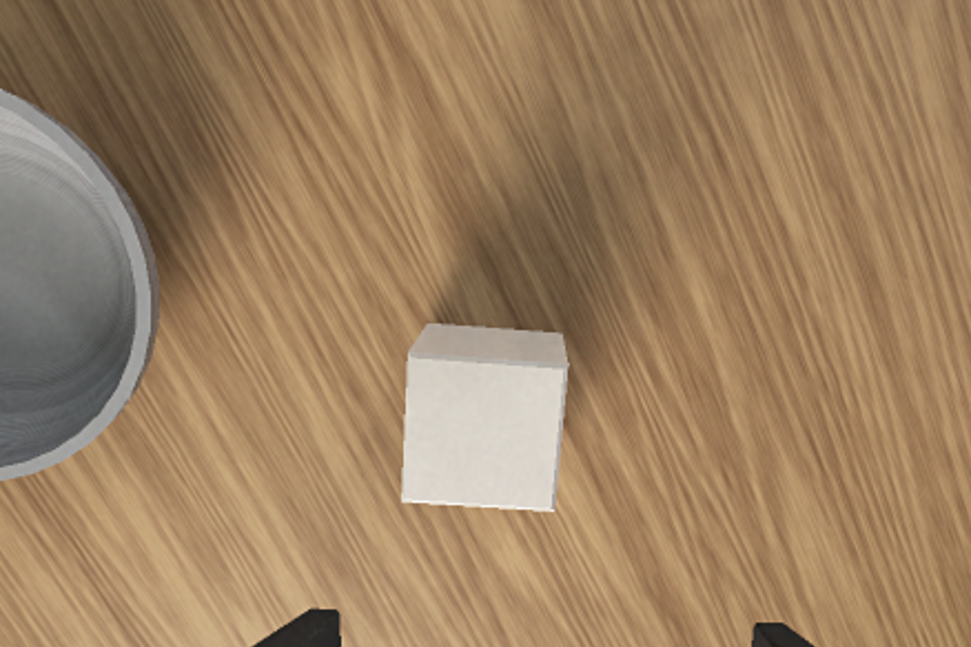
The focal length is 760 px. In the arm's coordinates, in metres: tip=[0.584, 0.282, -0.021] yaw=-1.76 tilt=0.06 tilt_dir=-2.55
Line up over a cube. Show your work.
Cube: pixel (484, 417)
Where the gripper would land: (541, 497)
Gap right in the picture ≈ -0.012 m
Gap up in the picture ≈ 0.033 m
Picture right, in the arm's axes = (cos(yaw), sin(yaw)) = (cos(-1.76), sin(-1.76)) = (-0.188, -0.982)
Picture up, in the arm's axes = (-sin(yaw), cos(yaw)) = (0.982, -0.188)
Move = gap right · picture right + gap up · picture up = -0.012 · (-0.188, -0.982) + 0.033 · (0.982, -0.188) = (0.035, 0.006) m
Target = tip + move = (0.584, 0.282) + (0.035, 0.006) = (0.619, 0.288) m
Length of the move = √(0.035² + 0.006²) = 0.036 m
Already lined up (within 0.02 m)? 0.036 ≥ 0.02, so no
